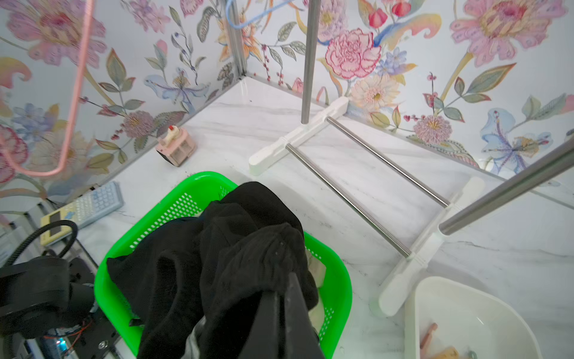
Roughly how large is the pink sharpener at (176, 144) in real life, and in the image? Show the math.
True span ≈ 8.7 cm
Edge pixels: (165, 158), (187, 132)
Span in the image = sqrt((187 - 165)^2 + (158 - 132)^2) = 34 px
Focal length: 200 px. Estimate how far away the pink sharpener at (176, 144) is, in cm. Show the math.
Depth = focal length * true span / span in the image = 200 * 8.7 / 34 = 51.2 cm
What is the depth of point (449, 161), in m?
0.55
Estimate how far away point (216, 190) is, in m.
0.45
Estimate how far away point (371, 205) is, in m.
0.48
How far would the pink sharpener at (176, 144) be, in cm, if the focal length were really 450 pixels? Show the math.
Depth = focal length * true span / span in the image = 450 * 8.7 / 34 = 115.1 cm
